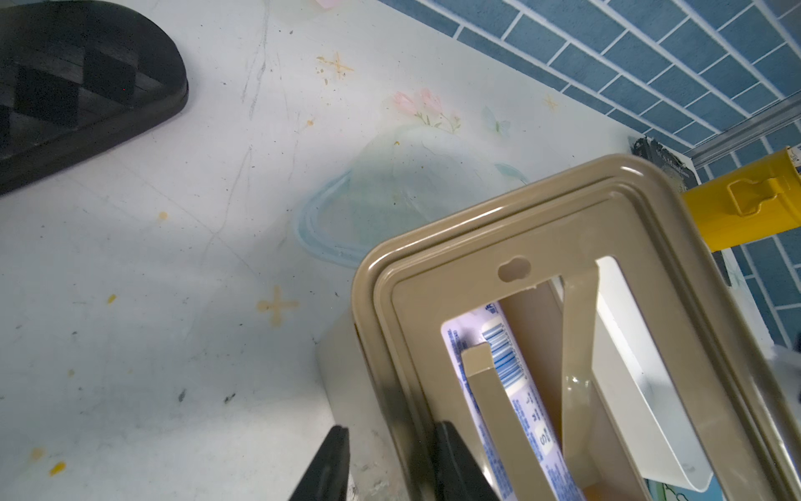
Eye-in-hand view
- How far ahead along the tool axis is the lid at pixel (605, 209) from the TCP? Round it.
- 4 cm.
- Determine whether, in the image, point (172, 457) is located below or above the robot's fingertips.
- Below.
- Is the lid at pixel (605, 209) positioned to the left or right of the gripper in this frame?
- Right.
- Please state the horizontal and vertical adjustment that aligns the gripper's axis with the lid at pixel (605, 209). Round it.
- 8 cm to the right, then 6 cm up.
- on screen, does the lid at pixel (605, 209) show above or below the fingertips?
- Above.
